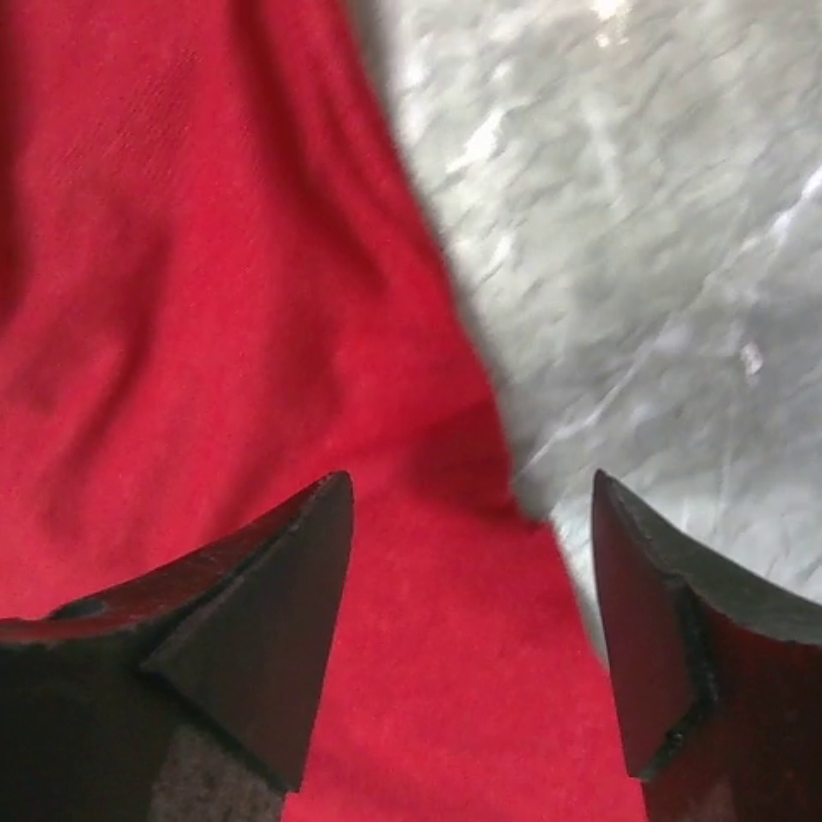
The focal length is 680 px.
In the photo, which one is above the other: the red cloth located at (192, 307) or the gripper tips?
the red cloth located at (192, 307)
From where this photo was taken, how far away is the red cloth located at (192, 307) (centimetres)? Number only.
18.1
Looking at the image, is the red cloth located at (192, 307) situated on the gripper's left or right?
left
